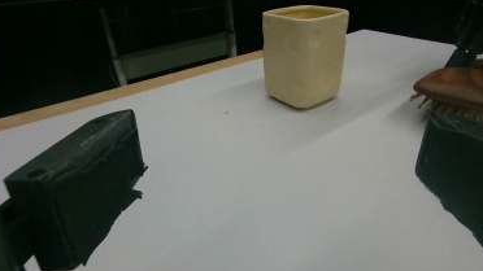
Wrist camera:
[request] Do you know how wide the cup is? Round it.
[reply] Around 0.10 m
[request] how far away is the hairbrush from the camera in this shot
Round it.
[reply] Around 0.30 m
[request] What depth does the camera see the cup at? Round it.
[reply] Around 0.31 m
